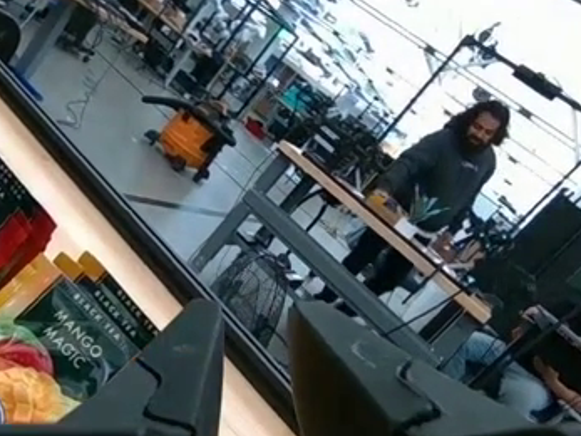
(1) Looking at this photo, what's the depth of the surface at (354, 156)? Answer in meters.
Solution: 3.25
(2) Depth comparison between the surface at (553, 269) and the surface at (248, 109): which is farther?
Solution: surface at (248, 109)
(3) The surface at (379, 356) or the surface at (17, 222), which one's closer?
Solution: surface at (379, 356)
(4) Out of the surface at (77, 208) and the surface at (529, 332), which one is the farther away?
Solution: surface at (529, 332)
